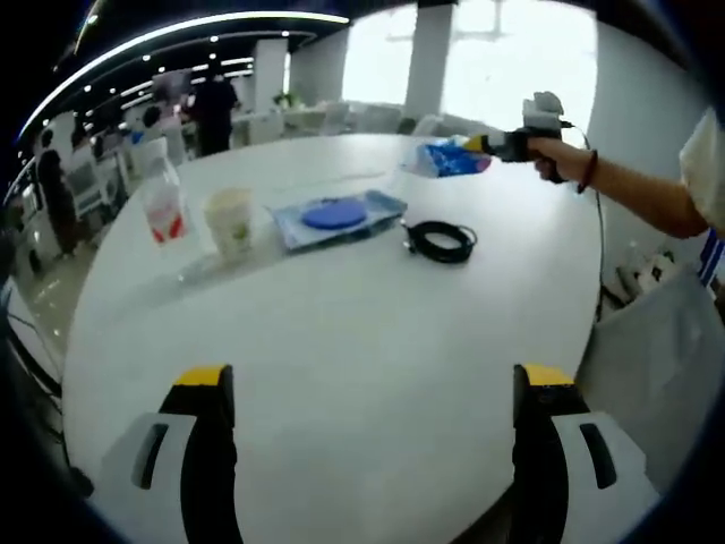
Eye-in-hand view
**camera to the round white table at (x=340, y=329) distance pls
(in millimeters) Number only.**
222

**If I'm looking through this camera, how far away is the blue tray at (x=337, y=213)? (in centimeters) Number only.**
37.4

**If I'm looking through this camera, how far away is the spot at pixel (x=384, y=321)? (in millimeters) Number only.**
234

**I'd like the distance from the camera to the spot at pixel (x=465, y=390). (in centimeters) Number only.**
17.8

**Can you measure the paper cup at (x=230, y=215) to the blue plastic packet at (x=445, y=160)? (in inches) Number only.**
12.8

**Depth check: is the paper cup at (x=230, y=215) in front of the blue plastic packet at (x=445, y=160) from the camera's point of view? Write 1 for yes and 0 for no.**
1

